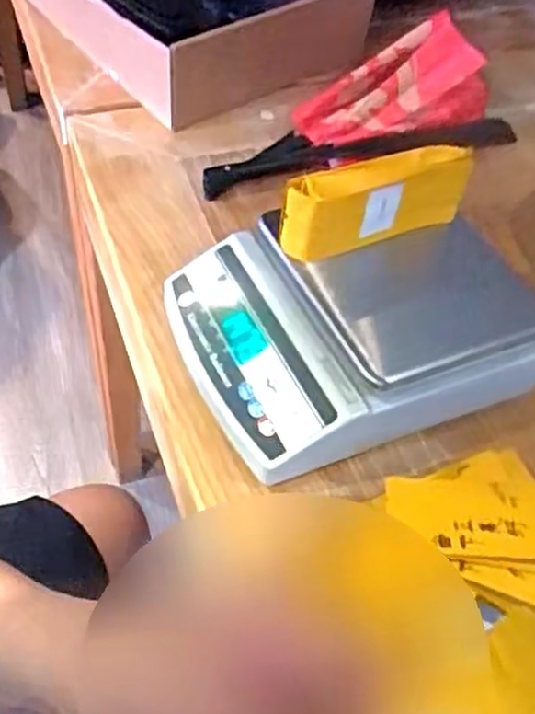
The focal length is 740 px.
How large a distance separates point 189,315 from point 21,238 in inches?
47.64

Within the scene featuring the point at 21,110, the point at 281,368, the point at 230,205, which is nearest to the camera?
the point at 281,368

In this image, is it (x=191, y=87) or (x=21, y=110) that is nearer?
(x=191, y=87)

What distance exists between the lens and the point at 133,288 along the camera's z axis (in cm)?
61.3

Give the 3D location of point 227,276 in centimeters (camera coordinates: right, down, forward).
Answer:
(-3.2, -6.1, 58.1)

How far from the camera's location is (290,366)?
0.518 metres

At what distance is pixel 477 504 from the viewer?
449 millimetres

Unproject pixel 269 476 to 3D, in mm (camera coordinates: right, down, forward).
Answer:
(1, 81, 496)

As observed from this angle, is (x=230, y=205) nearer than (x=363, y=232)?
No

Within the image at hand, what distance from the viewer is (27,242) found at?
164.4 centimetres

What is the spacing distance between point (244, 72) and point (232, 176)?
0.449 feet

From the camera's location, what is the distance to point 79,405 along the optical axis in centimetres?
141.4

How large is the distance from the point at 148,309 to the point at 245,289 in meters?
0.087

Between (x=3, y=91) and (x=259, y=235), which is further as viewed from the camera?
(x=3, y=91)

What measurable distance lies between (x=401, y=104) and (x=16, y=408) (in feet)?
3.094

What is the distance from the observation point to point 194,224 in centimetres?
68.3

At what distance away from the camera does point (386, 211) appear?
0.543 meters

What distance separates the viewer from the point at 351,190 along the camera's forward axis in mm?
516

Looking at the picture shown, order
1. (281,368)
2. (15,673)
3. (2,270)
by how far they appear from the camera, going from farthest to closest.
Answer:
(2,270) → (281,368) → (15,673)

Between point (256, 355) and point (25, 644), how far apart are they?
1.001 feet

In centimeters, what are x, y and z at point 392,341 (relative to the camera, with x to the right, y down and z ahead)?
(8.4, -0.9, 50.9)

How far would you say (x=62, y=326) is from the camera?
1.554 meters

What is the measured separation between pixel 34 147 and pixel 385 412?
157.1 cm
